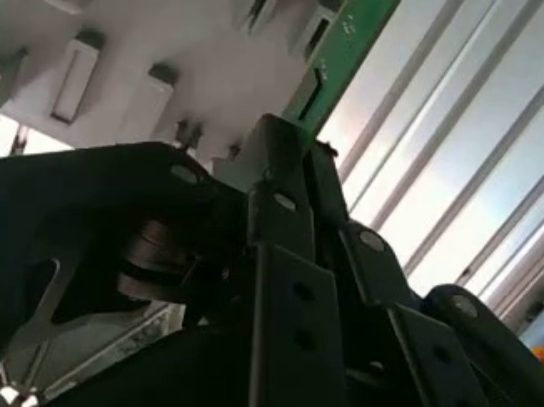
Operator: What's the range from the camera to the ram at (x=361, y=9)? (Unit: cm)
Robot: Maybe 16.3 centimeters.
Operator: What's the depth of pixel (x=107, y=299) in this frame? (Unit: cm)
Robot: 10.9 centimeters or so.
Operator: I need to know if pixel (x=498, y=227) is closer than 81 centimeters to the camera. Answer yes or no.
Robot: Yes.
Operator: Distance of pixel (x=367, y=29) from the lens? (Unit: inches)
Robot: That's 6.4 inches.
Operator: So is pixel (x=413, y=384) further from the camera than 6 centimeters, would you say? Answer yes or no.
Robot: Yes.
